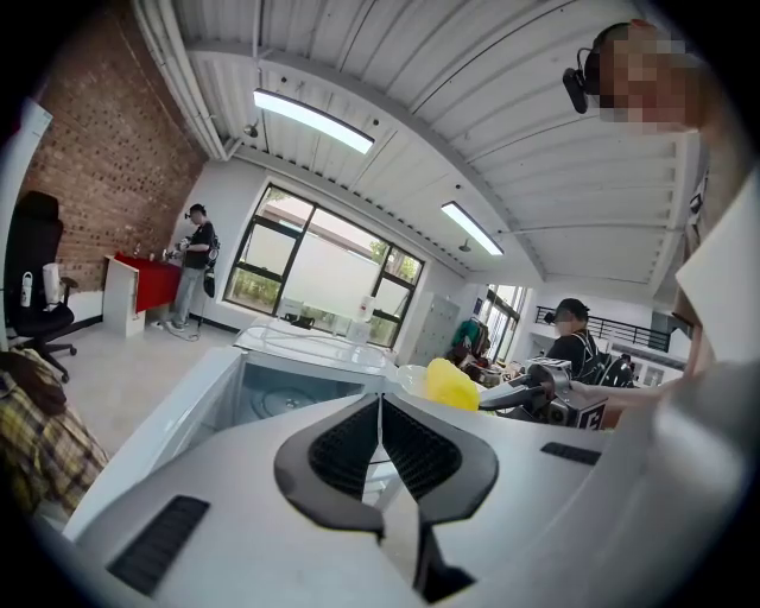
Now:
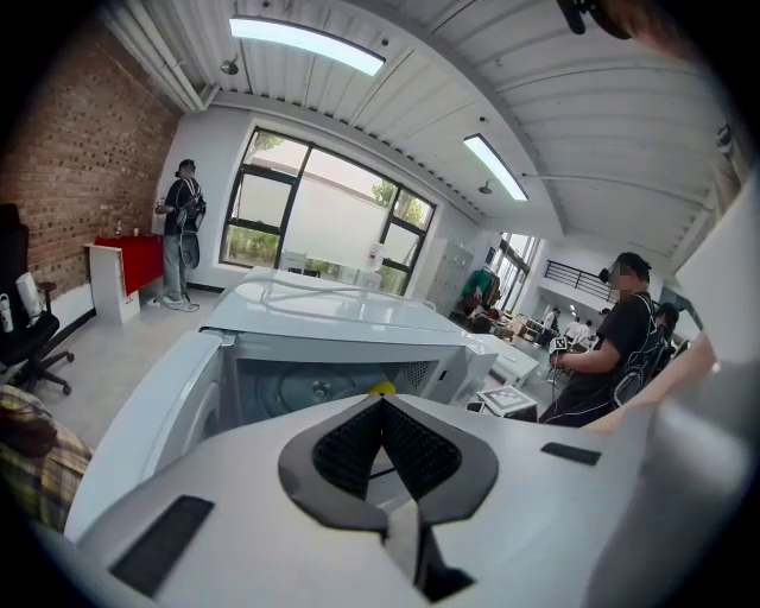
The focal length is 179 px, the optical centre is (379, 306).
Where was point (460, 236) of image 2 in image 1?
[446, 290]
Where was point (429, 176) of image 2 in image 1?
[417, 236]
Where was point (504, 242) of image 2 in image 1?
[491, 293]
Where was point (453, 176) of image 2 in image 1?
[437, 236]
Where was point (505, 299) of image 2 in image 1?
[497, 348]
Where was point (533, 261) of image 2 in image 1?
[523, 309]
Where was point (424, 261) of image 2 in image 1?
[413, 313]
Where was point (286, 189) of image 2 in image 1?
[291, 242]
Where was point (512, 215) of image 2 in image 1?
[493, 268]
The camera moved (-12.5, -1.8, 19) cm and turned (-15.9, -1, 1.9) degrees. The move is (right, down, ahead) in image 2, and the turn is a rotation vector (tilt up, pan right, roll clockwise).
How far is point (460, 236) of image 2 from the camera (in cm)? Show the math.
In image 1: (446, 290)
Lens distortion: small
With the camera's turn undone = (446, 290) rotated by (15.9, 1, -1.9) degrees = (453, 234)
Disparity in x = 453 − 460 = -7 px, too small to triangulate
Depth ≈ 370.9 cm
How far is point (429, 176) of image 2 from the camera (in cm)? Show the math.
In image 1: (417, 236)
Lens distortion: too large to triangulate
Depth ≈ 277.1 cm
